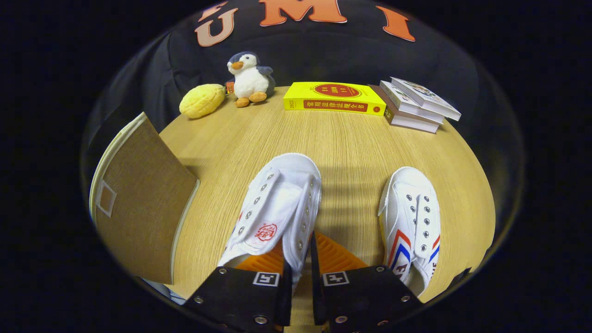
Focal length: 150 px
Prompt: Could you estimate how far the surface at 244,78 is from the camera?
Response: 34.9 cm

Prompt: Depth estimate for the surface at 362,179, please.
Response: 22.2 cm

Prompt: Tell which is farther away: the surface at 248,86 or the surface at 356,241.
Response: The surface at 248,86

